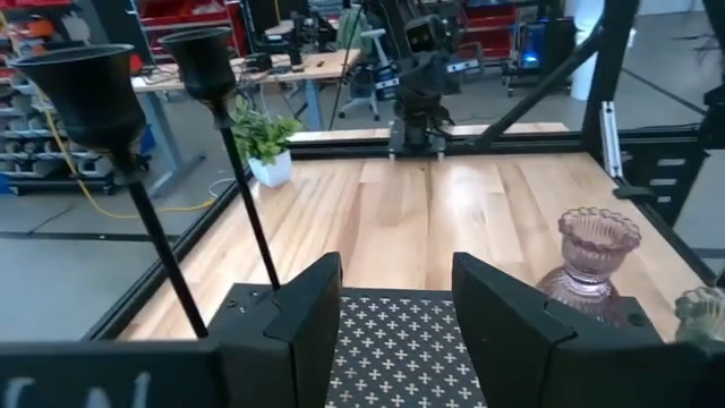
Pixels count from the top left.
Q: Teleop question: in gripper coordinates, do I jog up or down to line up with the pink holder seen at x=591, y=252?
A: down
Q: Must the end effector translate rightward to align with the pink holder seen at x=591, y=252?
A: Yes
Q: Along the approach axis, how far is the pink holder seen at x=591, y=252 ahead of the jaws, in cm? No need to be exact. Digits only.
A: 8
